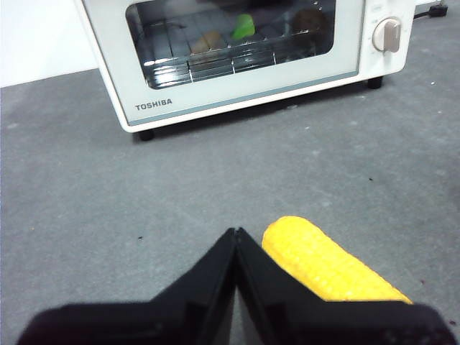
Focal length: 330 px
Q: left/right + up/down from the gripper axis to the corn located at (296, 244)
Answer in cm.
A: You'd move 3.7 centimeters right and 4.3 centimeters down.
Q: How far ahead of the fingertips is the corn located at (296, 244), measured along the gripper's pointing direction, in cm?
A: 7.1 centimeters.
